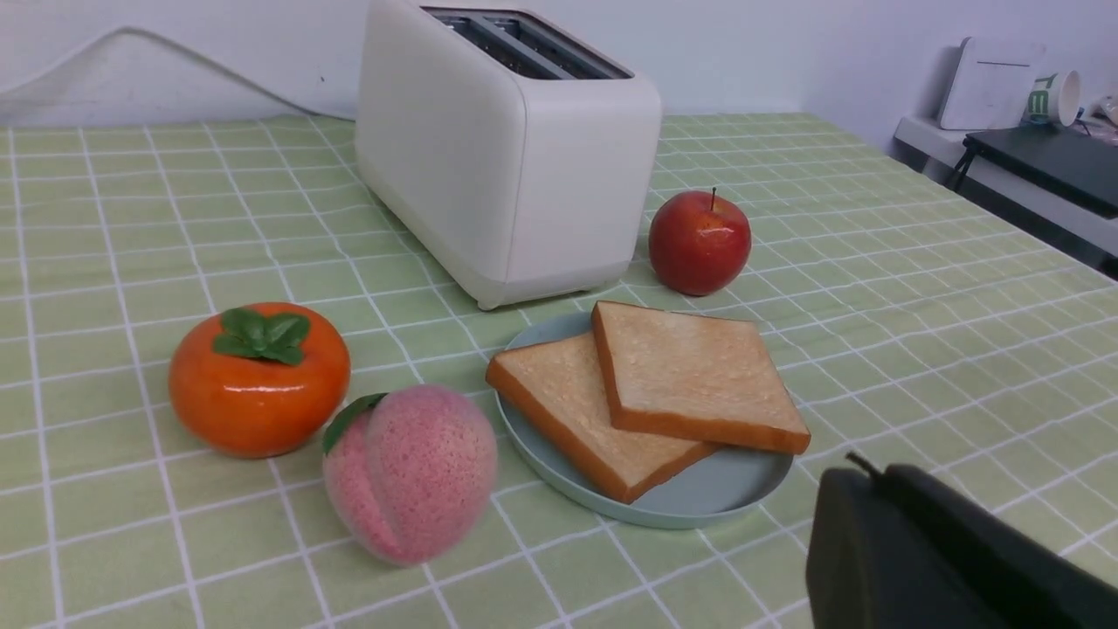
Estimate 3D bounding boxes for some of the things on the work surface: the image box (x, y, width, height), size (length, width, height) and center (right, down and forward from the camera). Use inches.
- pink peach: [324, 384, 173, 182]; [2.8, 2.2, 2.9]; [-2.6, 3.2, 14.0] in

